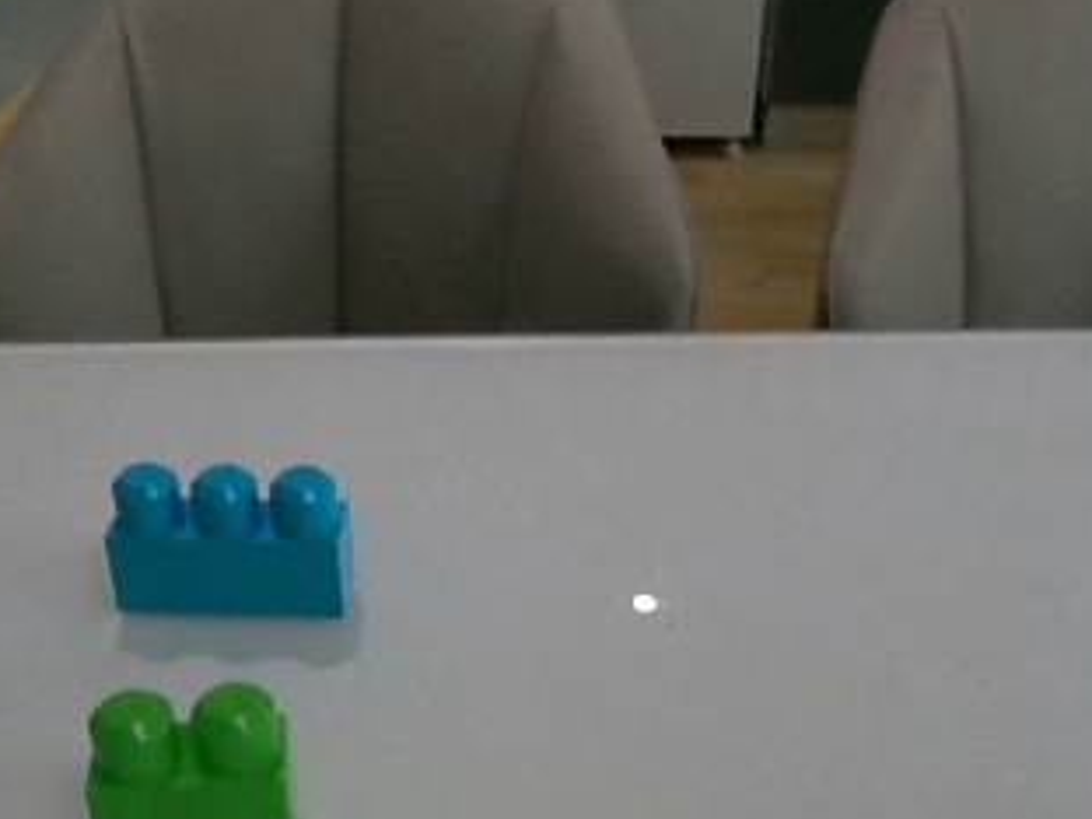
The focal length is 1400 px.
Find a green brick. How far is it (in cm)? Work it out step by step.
Location: (197, 792)
Edge pixels: (90, 784), (290, 770)
Apparent span = √((290 - 90)² + (784 - 770)²) = 200 px
Actual span ≈ 6.2 cm
Distance from the camera = focal length × actual span / apparent span = 1400 × 6.2 / 200 = 43.4 cm
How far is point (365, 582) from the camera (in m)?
0.599
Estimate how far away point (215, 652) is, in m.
0.559
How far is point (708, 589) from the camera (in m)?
0.592
